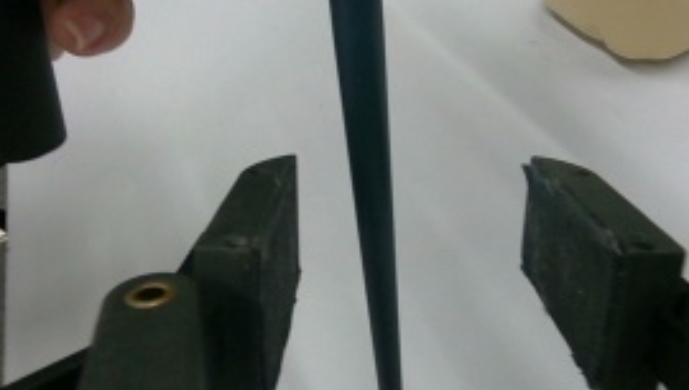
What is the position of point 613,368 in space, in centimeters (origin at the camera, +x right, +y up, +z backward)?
(3.7, -2.4, -7.6)

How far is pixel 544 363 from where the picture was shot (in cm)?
16.7

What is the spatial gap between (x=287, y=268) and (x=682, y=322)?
5.5 centimetres

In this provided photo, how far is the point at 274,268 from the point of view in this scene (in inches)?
3.16

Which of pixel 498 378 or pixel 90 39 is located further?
pixel 498 378

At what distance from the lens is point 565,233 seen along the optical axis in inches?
3.38

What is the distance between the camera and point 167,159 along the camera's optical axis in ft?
0.91

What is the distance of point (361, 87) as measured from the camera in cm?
8.3

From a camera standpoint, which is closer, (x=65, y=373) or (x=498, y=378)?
(x=65, y=373)

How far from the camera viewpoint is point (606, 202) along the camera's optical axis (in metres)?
0.08

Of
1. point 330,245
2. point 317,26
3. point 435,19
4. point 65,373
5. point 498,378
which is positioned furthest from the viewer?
point 317,26

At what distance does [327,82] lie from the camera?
0.916ft

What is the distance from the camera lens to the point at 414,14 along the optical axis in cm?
29.5

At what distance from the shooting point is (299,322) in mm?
200

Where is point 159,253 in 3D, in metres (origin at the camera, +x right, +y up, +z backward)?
(-0.078, -0.025, -0.240)

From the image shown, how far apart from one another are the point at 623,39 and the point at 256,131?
6.63 inches

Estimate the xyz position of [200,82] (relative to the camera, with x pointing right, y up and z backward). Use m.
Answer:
(-0.080, 0.063, -0.309)

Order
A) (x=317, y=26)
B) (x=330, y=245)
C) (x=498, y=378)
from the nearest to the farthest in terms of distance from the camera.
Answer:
1. (x=498, y=378)
2. (x=330, y=245)
3. (x=317, y=26)

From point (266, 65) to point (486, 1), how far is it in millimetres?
123

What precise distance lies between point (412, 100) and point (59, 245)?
17.6cm

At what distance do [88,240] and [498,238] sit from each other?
0.597 ft

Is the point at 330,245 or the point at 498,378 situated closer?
the point at 498,378
